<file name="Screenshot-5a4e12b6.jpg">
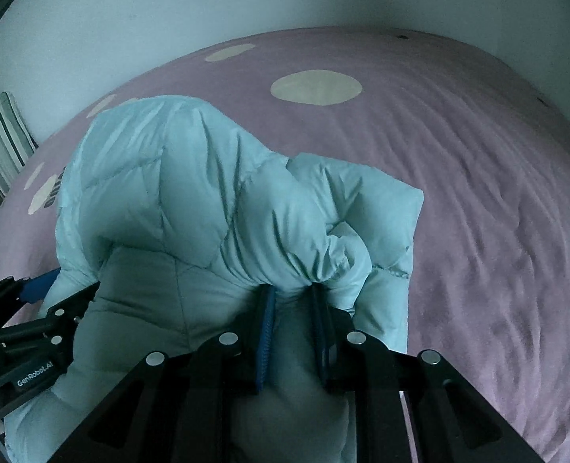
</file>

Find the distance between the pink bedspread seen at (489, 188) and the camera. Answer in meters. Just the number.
0.132
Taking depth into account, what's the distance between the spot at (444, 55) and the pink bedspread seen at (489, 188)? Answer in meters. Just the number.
0.359
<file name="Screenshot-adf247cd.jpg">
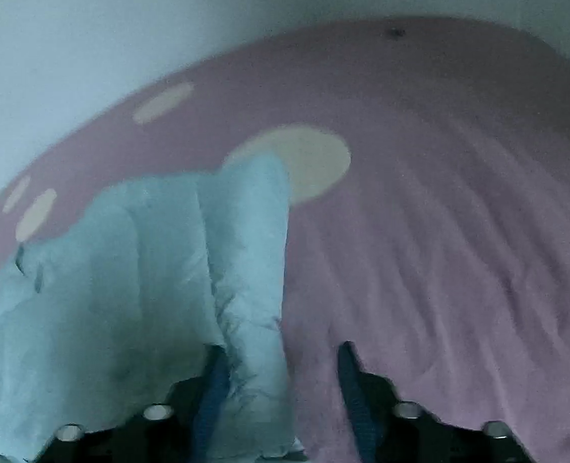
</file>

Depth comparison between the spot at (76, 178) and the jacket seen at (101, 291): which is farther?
spot at (76, 178)
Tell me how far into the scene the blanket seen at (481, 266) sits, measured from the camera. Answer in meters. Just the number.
0.162
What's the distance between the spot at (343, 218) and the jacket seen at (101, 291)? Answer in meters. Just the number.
0.183
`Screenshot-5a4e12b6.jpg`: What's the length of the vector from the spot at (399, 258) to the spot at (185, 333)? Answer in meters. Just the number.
0.102
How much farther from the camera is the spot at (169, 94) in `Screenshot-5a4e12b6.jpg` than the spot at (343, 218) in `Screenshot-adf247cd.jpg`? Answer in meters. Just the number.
0.107
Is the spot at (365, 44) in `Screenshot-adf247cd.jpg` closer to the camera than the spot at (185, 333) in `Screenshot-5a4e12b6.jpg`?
No.
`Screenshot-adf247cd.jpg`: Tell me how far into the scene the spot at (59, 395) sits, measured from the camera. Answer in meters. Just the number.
0.152
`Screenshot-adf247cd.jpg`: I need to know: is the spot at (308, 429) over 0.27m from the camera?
No.
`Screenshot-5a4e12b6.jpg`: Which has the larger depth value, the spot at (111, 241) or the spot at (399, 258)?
spot at (111, 241)
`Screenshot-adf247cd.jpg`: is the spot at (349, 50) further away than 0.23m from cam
Yes.
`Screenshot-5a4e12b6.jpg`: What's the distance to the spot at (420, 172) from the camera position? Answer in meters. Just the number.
0.149
